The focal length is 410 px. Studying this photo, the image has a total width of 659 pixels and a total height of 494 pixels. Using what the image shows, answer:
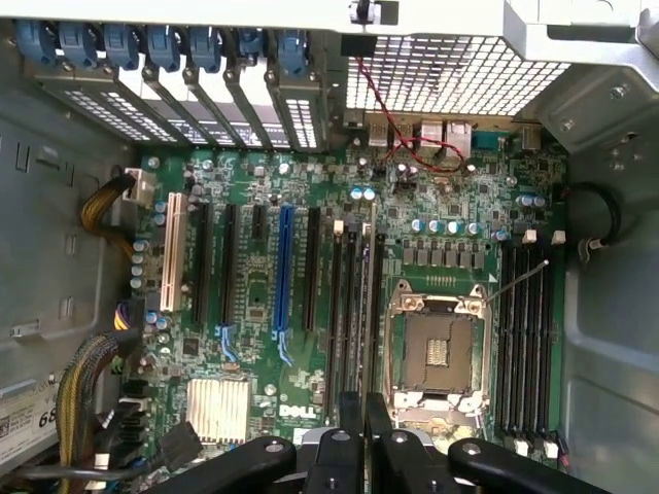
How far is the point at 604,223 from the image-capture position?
25.9 cm

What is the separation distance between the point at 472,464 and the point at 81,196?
0.868ft

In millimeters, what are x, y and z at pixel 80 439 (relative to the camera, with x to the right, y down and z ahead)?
(-138, 105, 224)

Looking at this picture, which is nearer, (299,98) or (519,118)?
(299,98)

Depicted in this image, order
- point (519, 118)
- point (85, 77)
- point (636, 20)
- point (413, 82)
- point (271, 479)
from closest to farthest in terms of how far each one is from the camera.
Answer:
point (271, 479), point (636, 20), point (85, 77), point (413, 82), point (519, 118)

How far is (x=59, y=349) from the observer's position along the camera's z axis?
0.241m

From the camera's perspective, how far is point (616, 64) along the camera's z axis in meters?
0.168

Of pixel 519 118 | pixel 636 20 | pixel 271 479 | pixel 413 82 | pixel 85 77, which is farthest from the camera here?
pixel 519 118

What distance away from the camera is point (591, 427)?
0.260 meters

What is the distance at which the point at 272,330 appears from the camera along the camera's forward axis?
0.987 ft

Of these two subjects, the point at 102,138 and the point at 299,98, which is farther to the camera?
the point at 102,138

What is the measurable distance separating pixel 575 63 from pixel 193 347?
0.288 metres

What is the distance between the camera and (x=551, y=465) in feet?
0.961

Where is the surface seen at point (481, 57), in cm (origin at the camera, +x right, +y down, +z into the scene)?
(7.5, -9.6, 19.8)

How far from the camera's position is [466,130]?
0.274m

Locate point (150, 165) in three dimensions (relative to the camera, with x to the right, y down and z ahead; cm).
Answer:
(-13.6, -6.6, 30.8)

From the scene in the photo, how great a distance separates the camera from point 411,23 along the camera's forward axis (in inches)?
6.11

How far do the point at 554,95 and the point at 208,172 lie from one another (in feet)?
0.775

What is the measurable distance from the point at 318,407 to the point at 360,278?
100 millimetres

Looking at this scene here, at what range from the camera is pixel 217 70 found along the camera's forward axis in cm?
19.4

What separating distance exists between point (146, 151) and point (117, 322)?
13.1cm

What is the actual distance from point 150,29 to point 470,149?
0.225 meters

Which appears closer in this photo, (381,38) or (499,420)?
(381,38)
